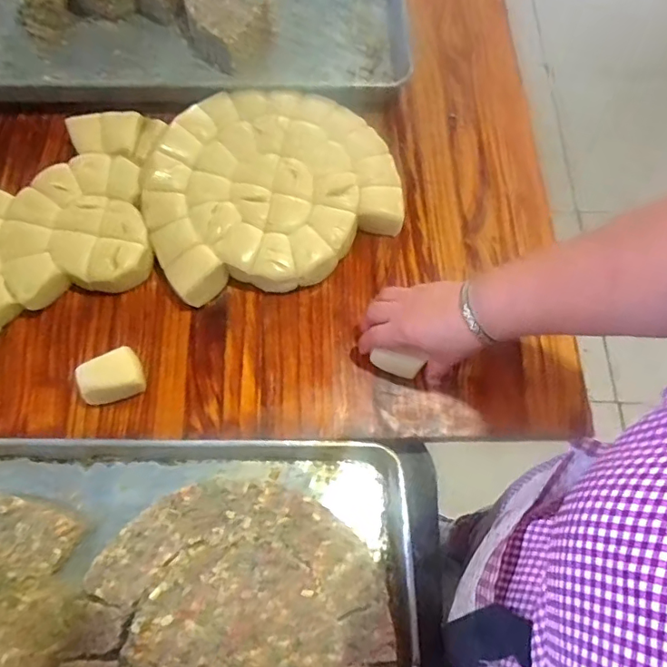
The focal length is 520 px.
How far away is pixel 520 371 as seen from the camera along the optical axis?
0.597 meters

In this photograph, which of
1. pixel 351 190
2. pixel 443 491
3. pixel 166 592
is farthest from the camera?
pixel 443 491

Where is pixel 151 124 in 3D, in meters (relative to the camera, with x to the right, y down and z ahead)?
(-0.234, -0.268, 0.670)

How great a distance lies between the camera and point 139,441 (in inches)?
21.41

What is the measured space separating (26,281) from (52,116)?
282 mm

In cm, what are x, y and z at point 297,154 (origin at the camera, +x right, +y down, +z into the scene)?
(-4.5, -22.1, 64.6)

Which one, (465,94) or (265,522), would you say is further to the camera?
(465,94)

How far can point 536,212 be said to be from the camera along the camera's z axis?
2.285ft

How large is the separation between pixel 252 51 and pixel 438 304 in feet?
1.533

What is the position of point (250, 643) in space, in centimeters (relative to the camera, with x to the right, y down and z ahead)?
(-7.7, 28.8, 48.0)

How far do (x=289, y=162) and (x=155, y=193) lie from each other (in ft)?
0.541

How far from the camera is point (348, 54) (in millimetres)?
779

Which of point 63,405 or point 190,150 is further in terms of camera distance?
point 190,150

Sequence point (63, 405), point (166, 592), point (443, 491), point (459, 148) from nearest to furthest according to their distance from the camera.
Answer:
1. point (166, 592)
2. point (63, 405)
3. point (459, 148)
4. point (443, 491)

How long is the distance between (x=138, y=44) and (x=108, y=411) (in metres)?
0.548

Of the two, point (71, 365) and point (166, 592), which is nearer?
point (166, 592)

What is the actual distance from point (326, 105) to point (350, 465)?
1.492 feet

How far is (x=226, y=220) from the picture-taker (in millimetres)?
609

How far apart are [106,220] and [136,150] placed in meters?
0.111

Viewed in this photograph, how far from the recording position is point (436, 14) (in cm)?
81.6

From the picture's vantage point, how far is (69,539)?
515mm

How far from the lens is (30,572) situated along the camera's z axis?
492 mm

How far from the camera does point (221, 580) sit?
496mm
